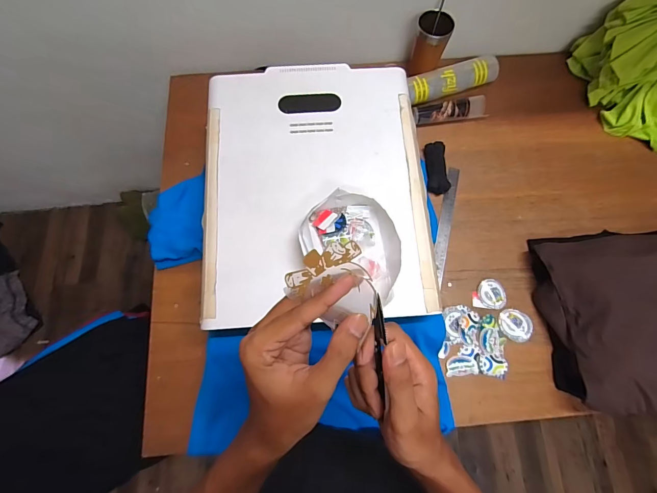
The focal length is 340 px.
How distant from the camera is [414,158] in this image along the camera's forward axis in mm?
641

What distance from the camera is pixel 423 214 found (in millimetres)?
610

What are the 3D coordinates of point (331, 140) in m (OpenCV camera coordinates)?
(0.005, -0.205, 0.653)

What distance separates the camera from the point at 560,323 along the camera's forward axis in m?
0.678

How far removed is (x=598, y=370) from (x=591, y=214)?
365 mm

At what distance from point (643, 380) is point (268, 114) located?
0.868 metres

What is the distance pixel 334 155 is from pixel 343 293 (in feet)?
1.481

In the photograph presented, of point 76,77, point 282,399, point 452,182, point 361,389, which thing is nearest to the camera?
point 282,399

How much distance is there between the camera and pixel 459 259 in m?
0.756

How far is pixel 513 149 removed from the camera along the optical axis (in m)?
0.858

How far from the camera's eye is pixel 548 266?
683 millimetres

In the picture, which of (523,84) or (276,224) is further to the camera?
(523,84)

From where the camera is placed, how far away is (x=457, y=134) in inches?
34.10

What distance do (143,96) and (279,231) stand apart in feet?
4.697

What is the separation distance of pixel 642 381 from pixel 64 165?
6.704 ft

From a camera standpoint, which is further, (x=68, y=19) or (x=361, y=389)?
(x=68, y=19)

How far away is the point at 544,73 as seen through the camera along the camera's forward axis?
0.909 metres

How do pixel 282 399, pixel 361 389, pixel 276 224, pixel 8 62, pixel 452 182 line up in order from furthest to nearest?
pixel 8 62 > pixel 452 182 > pixel 276 224 > pixel 361 389 > pixel 282 399

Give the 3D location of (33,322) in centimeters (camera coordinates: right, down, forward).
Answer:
(-129.4, 33.3, 149.0)

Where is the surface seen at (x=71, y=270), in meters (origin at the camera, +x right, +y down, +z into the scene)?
(-1.191, 0.112, 1.572)

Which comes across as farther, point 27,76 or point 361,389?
point 27,76

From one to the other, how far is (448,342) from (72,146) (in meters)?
1.693

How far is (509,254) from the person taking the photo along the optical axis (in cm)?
75.0
